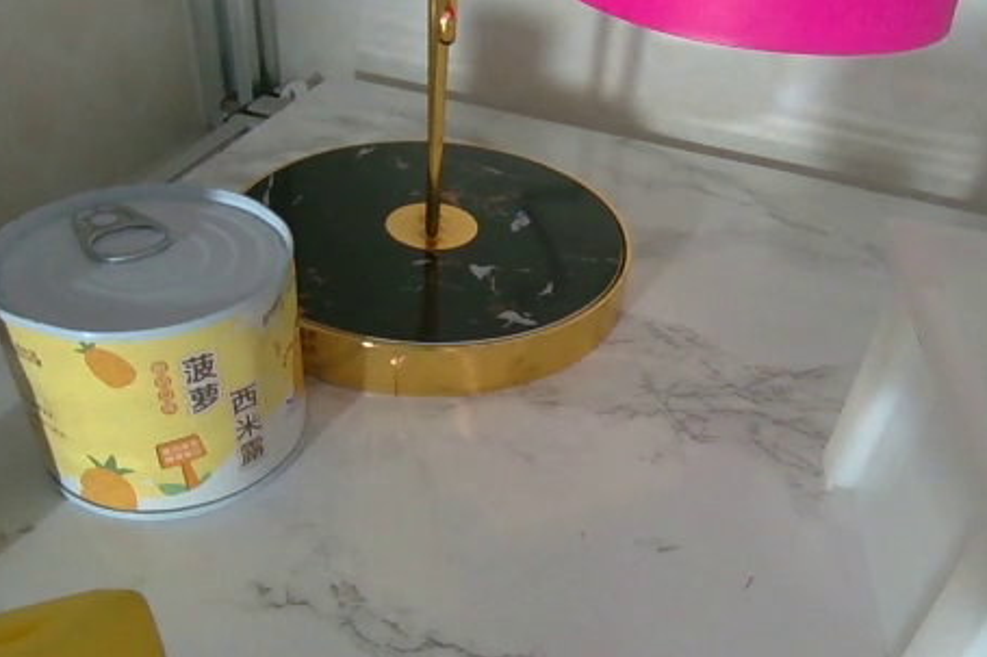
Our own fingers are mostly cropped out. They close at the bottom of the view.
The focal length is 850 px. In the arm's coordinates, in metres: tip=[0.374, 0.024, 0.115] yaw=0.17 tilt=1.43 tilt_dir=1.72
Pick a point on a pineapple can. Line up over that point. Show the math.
Pineapple can: at (148, 348)
Where the gripper would land: below the picture
Gap right in the picture ≈ -0.099 m
Gap up in the picture ≈ 0.102 m
Picture right, in the arm's axes = (cos(yaw), sin(yaw)) = (cos(0.17), sin(0.17)) = (0.986, 0.169)
Picture up, in the arm's axes = (-sin(yaw), cos(yaw)) = (-0.169, 0.986)
Move = gap right × picture right + gap up × picture up = -0.099 × (0.986, 0.169) + 0.102 × (-0.169, 0.986) = (-0.115, 0.084) m
Target = tip + move = (0.374, 0.024) + (-0.115, 0.084) = (0.259, 0.108) m
Distance to move = √((-0.115)² + 0.084²) = 0.142 m
Lined up to begin with (within 0.02 m)? 0.142 ≥ 0.02, so no
